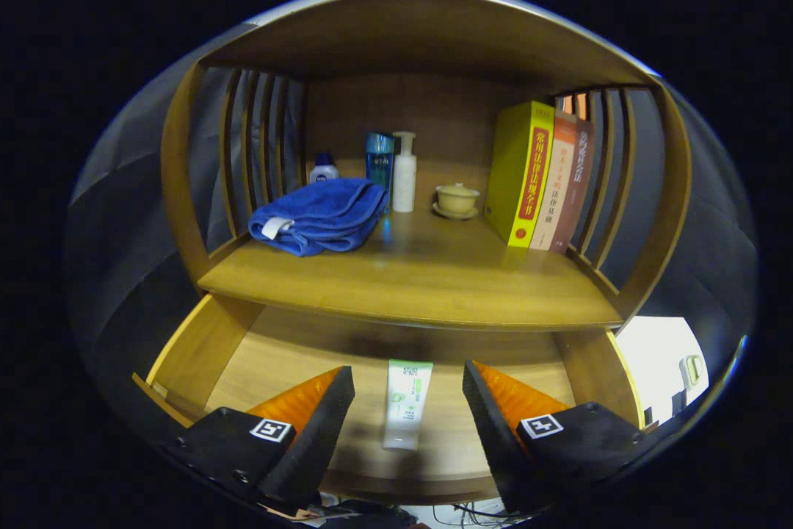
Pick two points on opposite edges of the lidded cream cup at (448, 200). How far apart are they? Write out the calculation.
Actual size: about 8.5 cm
Edges: (434, 199), (476, 204)
Apparent size = sqrt((476 - 434)^2 + (204 - 199)^2) = 42 px
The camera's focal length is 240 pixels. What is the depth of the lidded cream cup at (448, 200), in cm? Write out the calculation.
Distance = focal length * actual size / apparent size = 240 * 8.5 / 42 = 48.6 cm
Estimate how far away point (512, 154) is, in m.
0.35
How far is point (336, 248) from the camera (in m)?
0.30
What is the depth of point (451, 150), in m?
0.46
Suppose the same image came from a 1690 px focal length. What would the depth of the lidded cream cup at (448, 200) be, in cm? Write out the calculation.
Distance = focal length * actual size / apparent size = 1690 * 8.5 / 42 = 342.0 cm
